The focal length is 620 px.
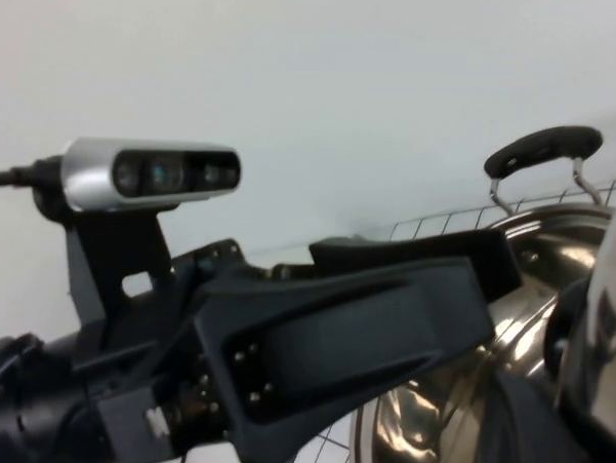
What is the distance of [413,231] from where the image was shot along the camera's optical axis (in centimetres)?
71.6

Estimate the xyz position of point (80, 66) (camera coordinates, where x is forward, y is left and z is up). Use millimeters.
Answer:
(666, 241, 175)

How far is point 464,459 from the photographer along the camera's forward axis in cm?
41.1

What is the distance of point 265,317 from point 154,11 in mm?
465

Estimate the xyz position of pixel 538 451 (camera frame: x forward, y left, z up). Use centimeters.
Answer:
(8.6, -3.2, -3.0)

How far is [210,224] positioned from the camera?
91.5 centimetres

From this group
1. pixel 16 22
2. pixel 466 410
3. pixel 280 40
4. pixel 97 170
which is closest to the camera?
pixel 97 170

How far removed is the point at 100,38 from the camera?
61.1 centimetres

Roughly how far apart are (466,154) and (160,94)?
0.323 meters

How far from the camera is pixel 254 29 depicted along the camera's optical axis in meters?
0.520

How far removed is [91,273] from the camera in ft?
0.741

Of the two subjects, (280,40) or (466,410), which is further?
(280,40)

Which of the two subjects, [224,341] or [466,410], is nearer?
[224,341]

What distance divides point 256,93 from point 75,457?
446mm

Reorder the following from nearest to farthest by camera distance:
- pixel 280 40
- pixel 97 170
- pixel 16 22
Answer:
pixel 97 170 → pixel 280 40 → pixel 16 22

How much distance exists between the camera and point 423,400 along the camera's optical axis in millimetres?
431

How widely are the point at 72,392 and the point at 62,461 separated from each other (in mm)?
24

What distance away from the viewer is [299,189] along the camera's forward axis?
735mm

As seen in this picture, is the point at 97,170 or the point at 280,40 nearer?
the point at 97,170

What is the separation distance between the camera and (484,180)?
0.593 meters

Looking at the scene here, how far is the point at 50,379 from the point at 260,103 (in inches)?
17.08

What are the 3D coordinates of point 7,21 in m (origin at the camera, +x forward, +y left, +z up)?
(0.638, 0.305, 0.213)

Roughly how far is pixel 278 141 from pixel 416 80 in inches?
7.74
